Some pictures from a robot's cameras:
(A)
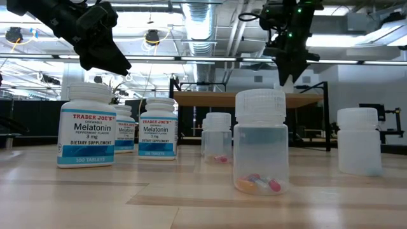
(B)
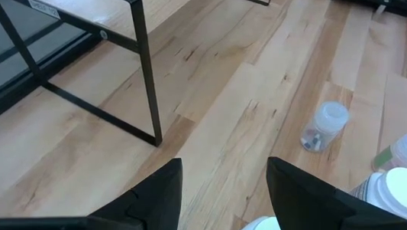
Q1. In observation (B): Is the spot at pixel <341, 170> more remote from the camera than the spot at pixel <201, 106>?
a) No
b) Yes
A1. a)

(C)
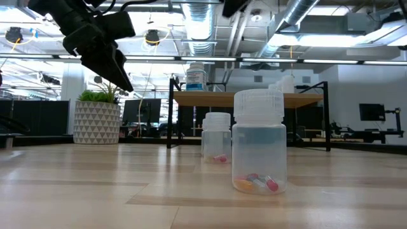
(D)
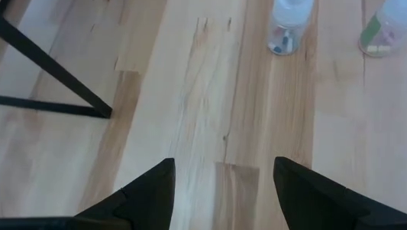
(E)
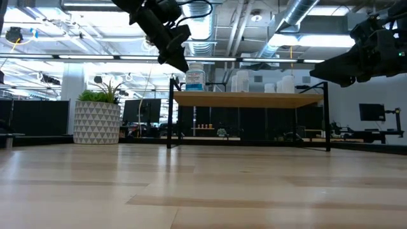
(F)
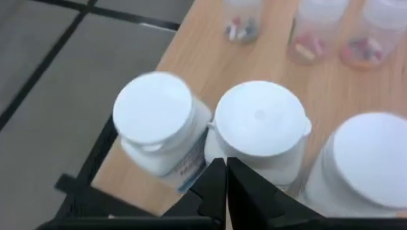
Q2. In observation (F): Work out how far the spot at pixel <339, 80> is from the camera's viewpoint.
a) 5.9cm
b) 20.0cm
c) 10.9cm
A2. b)

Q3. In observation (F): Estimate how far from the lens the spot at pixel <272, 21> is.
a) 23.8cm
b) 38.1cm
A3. a)

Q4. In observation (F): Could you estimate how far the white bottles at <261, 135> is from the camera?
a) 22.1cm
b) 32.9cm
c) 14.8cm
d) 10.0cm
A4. d)

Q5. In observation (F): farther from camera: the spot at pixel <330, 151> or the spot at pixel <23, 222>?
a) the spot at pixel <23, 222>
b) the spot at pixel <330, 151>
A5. a)

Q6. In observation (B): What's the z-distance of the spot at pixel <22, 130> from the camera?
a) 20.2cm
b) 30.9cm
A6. b)

